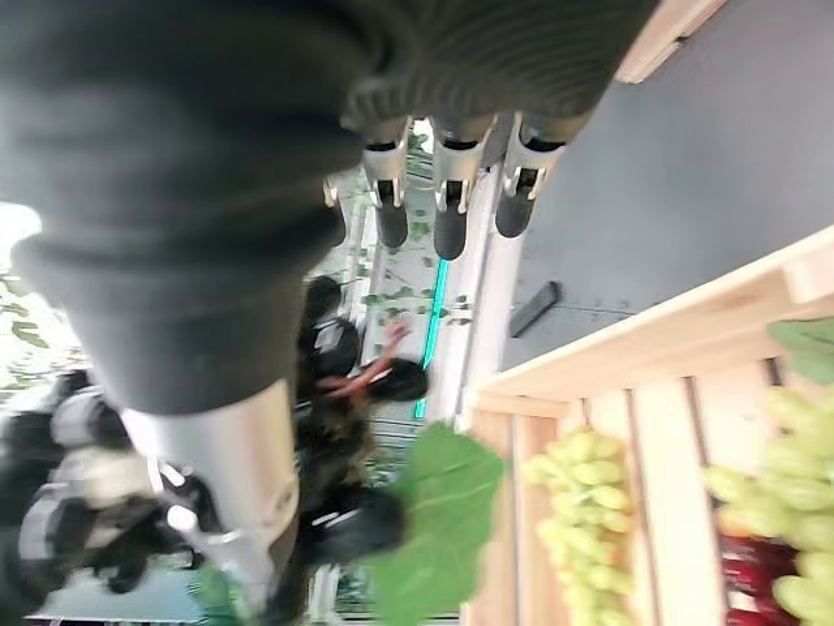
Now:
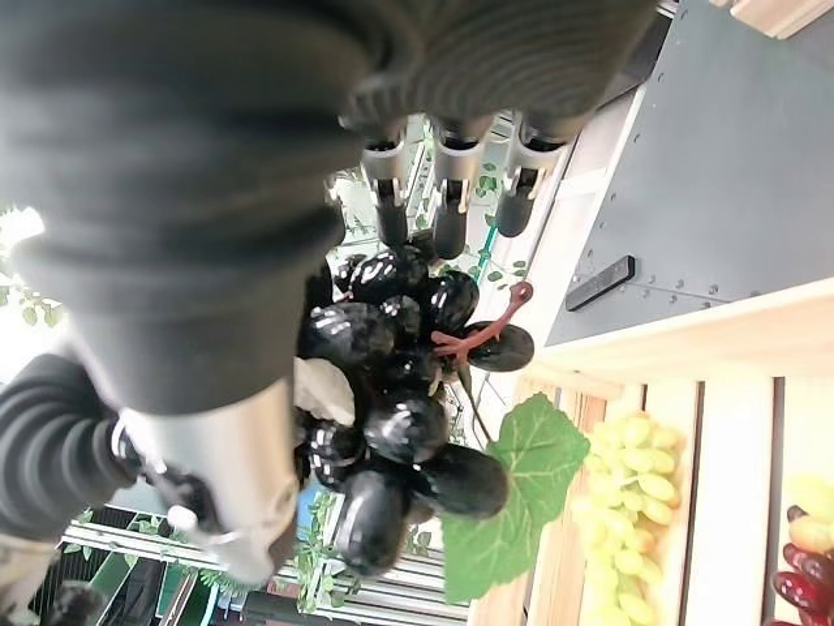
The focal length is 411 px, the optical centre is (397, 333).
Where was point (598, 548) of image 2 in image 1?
[571, 569]
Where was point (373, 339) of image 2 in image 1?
moved
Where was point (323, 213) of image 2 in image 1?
on the gripper
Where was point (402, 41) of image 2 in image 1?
on the gripper
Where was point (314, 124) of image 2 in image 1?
on the gripper
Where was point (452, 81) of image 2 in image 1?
on the gripper
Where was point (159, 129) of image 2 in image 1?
on the gripper
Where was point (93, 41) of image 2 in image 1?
on the gripper
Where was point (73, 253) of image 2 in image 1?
on the gripper
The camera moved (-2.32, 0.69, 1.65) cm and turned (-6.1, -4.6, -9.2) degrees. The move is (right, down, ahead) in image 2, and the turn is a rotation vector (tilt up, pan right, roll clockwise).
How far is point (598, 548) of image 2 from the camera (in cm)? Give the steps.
Match in image 1: (571, 569)
Lens distortion: small
With the camera's turn undone = (571, 569) rotated by (6.1, 4.6, 9.2) degrees = (564, 547)
Disparity in x = 564 − 598 = -34 px
Pixels from centre = 564 − 397 = 167 px
Depth = (focal length × move right − pixels from centre × move ahead) / disparity = (411 × (-2.32) − 167 × 1.65) / (-34) = (-953.52 − 275.55) / (-34) = -1229.07 / (-34) = 36.1 cm
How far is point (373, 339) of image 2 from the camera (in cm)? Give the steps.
Match in image 1: it moved, so can't triangulate
Depth ≈ 13.0 cm
